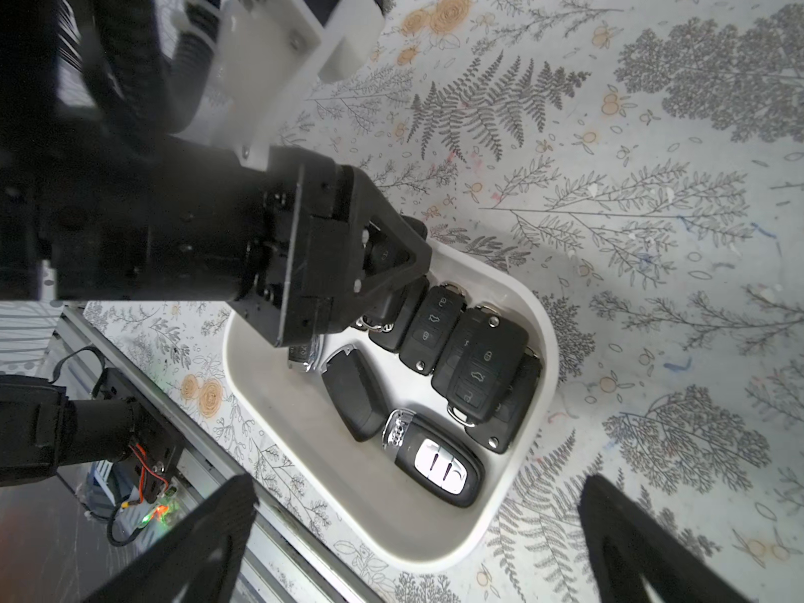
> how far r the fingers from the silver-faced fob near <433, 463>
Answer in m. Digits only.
0.15
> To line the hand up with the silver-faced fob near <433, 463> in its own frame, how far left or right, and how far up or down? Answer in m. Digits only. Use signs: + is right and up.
[0.01, -0.11]
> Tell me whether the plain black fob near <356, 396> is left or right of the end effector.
left
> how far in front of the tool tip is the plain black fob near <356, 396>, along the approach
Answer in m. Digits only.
0.15
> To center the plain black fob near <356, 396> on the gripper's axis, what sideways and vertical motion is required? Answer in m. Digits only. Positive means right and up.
[-0.05, -0.10]
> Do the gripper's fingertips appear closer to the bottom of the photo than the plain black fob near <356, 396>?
yes
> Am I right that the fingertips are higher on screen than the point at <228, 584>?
yes
